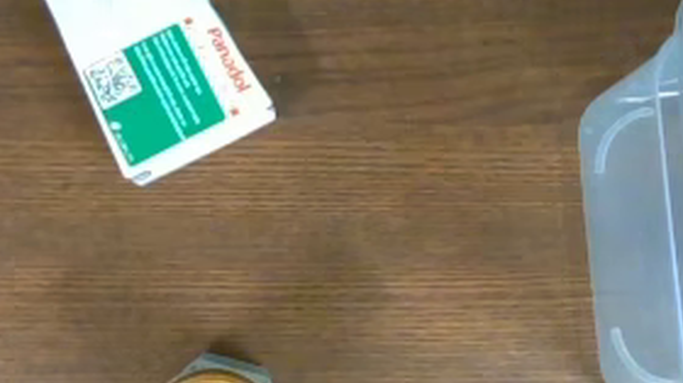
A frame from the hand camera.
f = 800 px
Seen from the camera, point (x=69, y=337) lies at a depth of 10.3 inches.
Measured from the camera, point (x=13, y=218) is 10.4 inches away.
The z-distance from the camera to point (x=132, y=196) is 10.6 inches.
